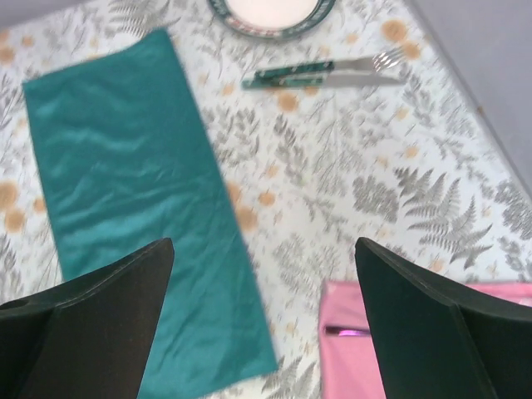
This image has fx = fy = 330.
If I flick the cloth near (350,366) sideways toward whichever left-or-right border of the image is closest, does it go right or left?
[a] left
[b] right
[b] right
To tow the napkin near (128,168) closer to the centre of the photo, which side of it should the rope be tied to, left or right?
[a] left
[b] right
[b] right
